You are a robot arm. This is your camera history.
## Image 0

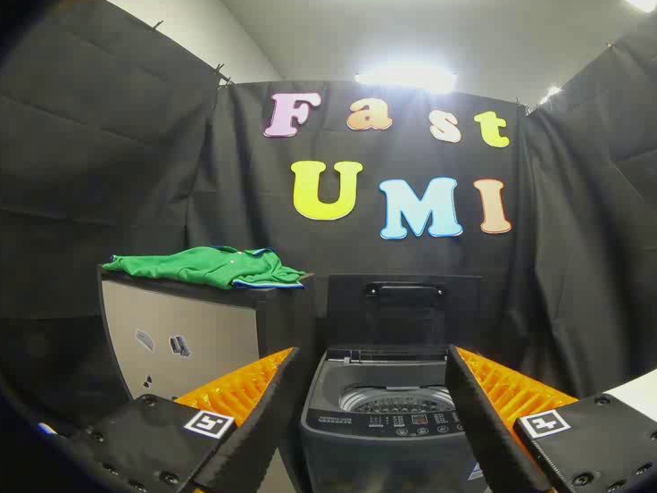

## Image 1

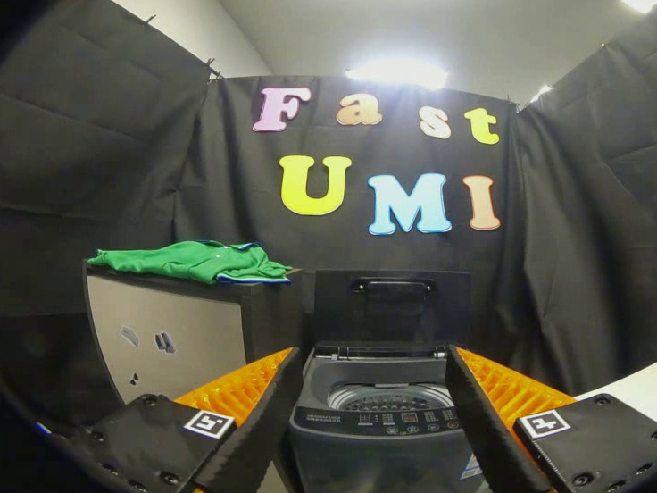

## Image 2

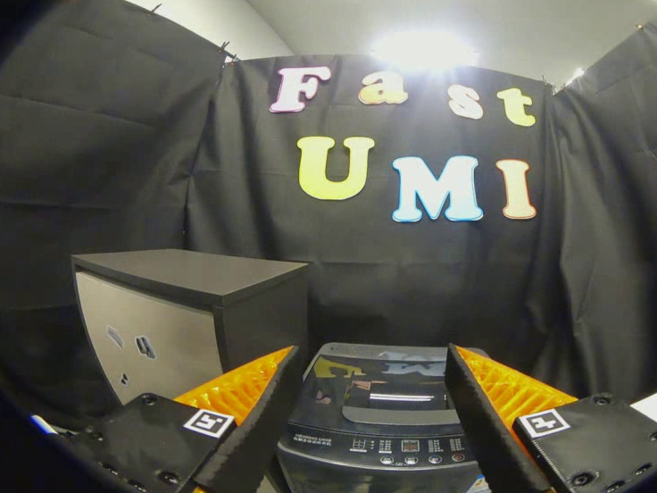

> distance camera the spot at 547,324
~946 millimetres
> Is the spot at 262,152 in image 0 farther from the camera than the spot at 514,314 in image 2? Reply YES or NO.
YES
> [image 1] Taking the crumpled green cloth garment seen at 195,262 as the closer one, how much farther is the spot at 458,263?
~775 millimetres
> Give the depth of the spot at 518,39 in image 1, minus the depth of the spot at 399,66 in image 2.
351 millimetres
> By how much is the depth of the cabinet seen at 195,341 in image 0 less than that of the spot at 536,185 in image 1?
647 millimetres
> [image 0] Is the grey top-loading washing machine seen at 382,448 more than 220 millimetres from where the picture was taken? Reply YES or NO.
YES
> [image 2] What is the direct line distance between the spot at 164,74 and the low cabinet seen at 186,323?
~1269 millimetres
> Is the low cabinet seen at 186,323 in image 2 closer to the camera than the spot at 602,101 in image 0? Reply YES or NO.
YES
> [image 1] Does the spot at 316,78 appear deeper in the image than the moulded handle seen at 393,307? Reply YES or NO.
YES
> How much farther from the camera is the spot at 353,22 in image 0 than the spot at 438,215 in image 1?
549 millimetres
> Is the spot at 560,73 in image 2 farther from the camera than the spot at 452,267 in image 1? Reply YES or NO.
YES
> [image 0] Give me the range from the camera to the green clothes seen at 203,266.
~427 millimetres
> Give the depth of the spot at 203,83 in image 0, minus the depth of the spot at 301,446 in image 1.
889 millimetres
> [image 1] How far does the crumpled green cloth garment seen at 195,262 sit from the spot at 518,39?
~3030 millimetres
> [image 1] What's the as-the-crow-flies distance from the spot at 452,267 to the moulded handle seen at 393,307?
~686 millimetres
